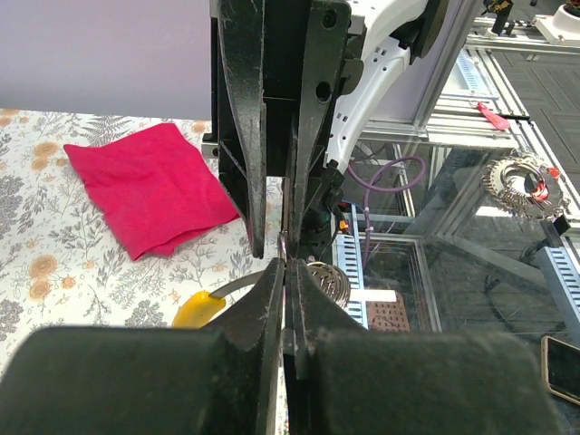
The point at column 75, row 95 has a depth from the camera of 783 mm.
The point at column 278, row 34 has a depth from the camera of 168 mm.
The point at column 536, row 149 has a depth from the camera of 788 mm.
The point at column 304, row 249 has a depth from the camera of 577 mm.
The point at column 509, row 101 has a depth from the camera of 900 mm.
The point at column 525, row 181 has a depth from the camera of 714 mm.
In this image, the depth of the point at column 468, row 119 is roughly 841 mm.
